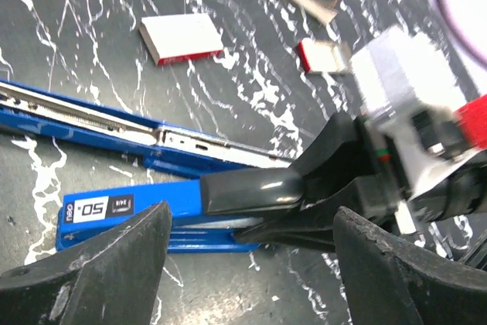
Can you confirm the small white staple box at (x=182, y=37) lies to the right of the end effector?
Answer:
no
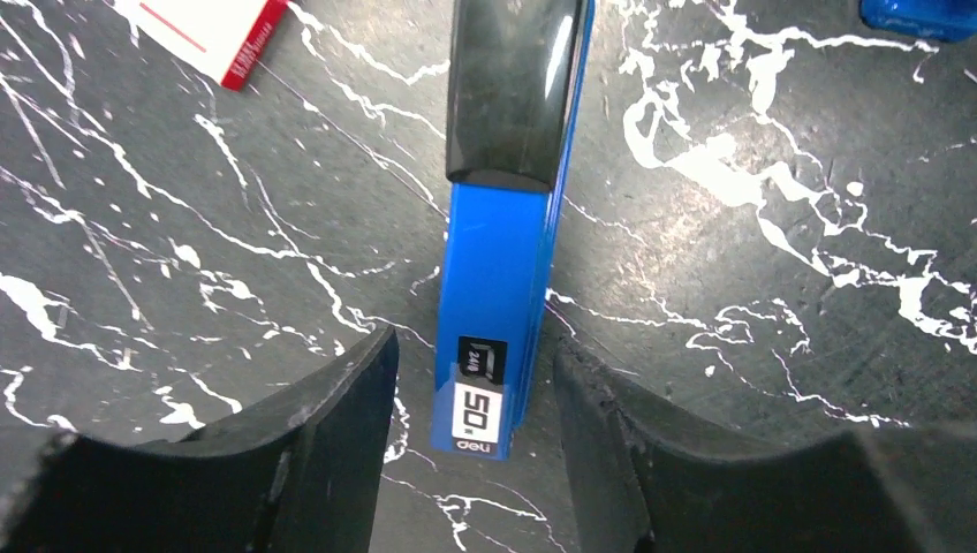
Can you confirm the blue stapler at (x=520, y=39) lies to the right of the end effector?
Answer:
yes
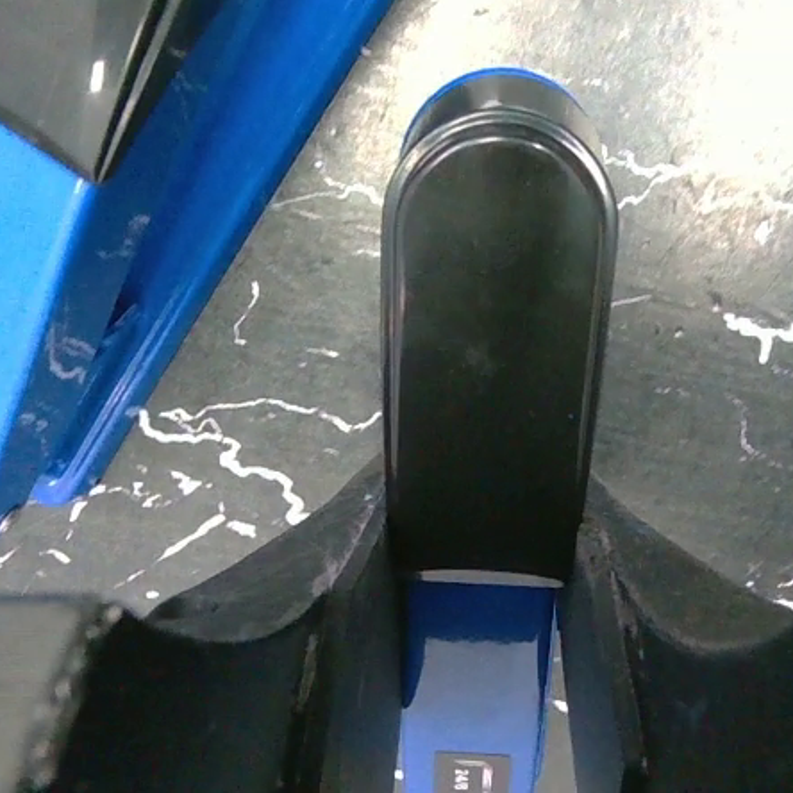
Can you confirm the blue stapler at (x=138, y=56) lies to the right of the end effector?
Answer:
no
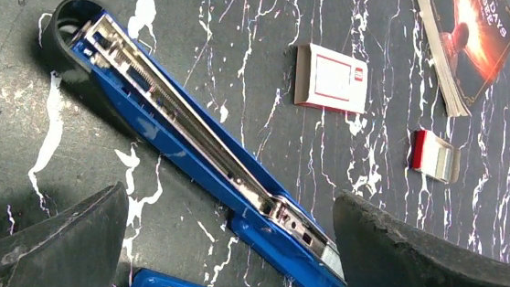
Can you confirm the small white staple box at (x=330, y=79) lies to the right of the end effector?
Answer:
yes
